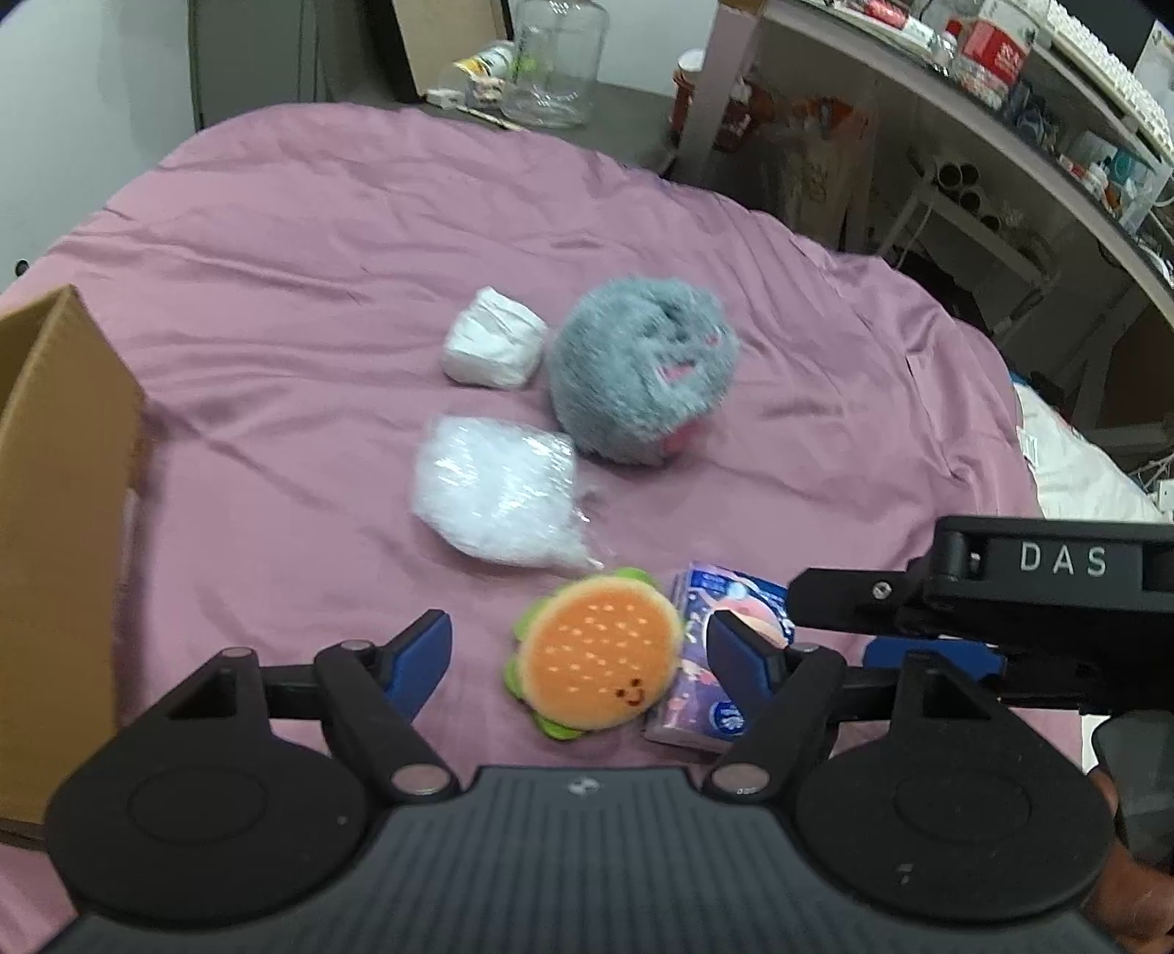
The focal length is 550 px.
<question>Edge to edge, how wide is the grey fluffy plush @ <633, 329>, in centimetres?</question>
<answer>approx. 7.4 cm</answer>
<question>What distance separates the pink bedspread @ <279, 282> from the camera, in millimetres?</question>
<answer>approx. 285 mm</answer>
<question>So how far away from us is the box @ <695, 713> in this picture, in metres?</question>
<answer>approx. 0.179 m</answer>
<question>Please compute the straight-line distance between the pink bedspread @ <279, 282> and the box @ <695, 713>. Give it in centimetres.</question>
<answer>approx. 32.6 cm</answer>
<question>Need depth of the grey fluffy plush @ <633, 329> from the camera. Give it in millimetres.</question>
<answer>approx. 218 mm</answer>
